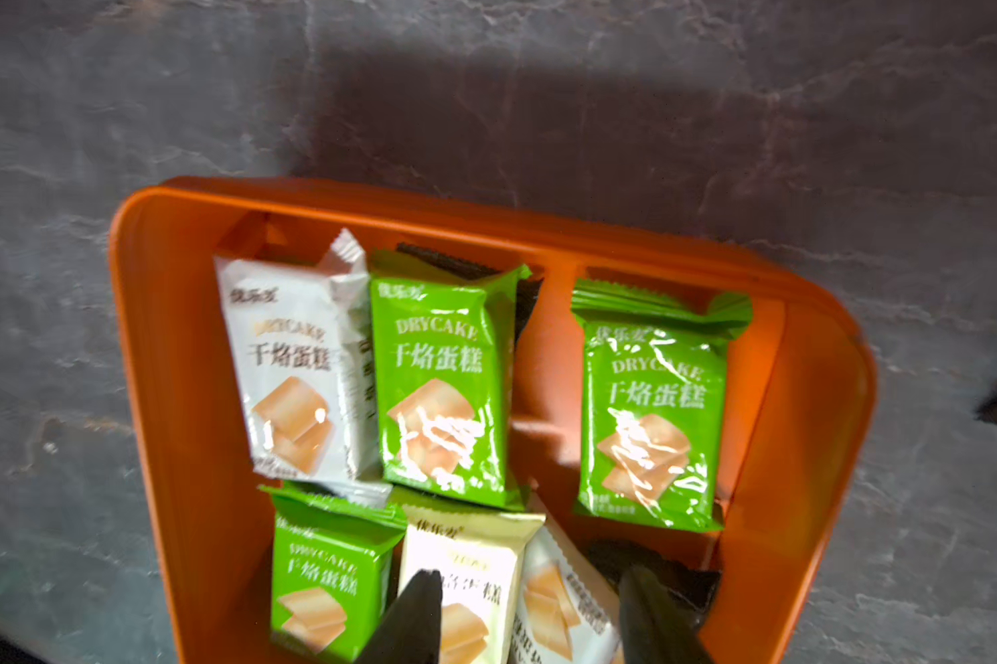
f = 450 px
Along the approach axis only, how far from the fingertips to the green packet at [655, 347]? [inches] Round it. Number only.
3

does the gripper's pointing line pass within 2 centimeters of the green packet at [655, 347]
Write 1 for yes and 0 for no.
0

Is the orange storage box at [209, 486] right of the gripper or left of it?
left

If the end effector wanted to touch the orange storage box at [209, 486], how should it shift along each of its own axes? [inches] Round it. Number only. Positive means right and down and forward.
-5, 1, 2

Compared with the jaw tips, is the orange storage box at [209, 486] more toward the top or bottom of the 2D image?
top

